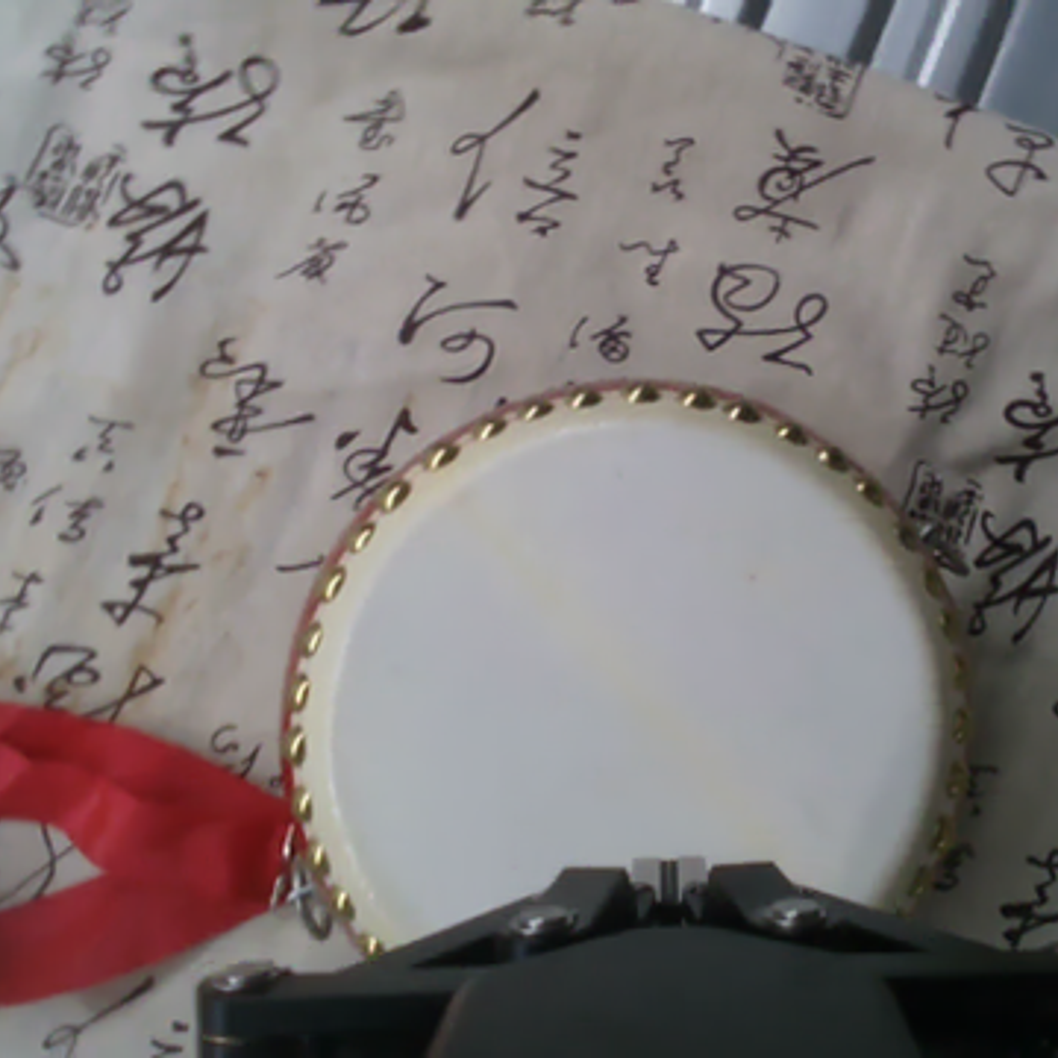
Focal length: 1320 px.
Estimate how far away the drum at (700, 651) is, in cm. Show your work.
Actual span ≈ 15.5 cm
Opposite edges: (290, 683), (955, 632)
Apparent span = √((955 - 290)² + (683 - 632)²) = 667 px
Depth = focal length · actual span / apparent span = 1320 · 15.5 / 667 = 30.7 cm
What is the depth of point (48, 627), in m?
0.406
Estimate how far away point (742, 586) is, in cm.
30.7
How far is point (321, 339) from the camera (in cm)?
42.1
